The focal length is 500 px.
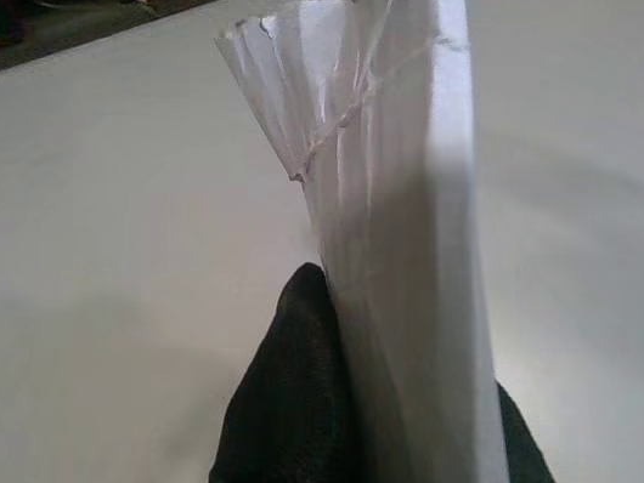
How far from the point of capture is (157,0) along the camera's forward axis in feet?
3.01

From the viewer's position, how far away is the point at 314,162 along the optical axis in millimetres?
90

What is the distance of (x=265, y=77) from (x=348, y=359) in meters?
0.06

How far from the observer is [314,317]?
0.07 metres

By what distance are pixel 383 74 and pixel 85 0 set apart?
42.05 inches

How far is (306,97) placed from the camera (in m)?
0.09

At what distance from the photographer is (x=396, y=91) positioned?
2.46 inches

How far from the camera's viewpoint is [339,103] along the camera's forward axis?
0.08 meters

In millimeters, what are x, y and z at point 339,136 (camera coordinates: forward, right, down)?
(79, 3, -17)

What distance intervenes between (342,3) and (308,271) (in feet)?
0.14

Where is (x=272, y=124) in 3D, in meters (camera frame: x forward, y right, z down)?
(0.097, -0.010, -0.023)

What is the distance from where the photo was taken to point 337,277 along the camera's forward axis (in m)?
0.07

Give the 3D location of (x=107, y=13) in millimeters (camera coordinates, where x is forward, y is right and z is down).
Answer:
(888, -388, -412)

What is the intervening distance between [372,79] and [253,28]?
32 millimetres

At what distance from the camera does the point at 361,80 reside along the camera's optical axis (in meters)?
0.07

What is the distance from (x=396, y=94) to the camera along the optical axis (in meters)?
0.06
